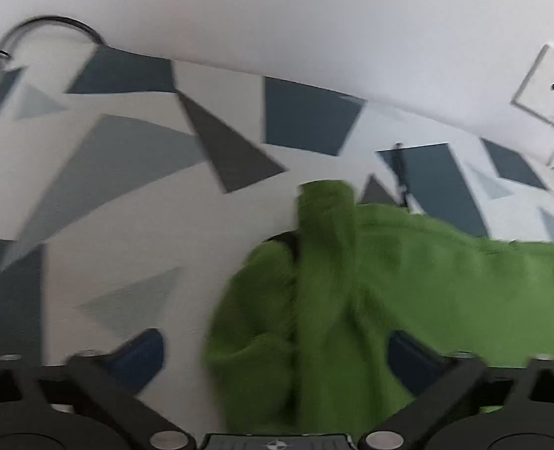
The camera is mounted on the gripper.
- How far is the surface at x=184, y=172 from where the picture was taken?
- 246 mm
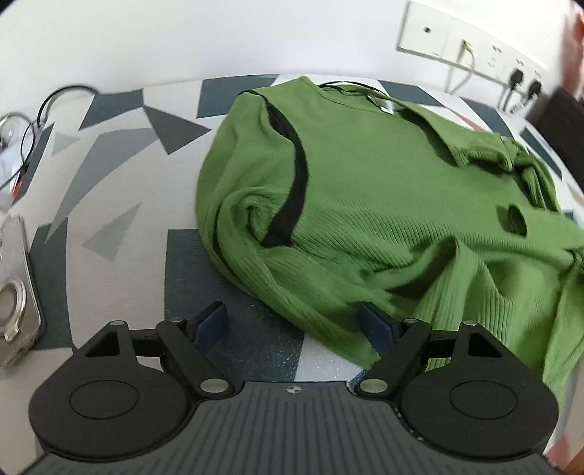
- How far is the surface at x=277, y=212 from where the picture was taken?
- 179 mm
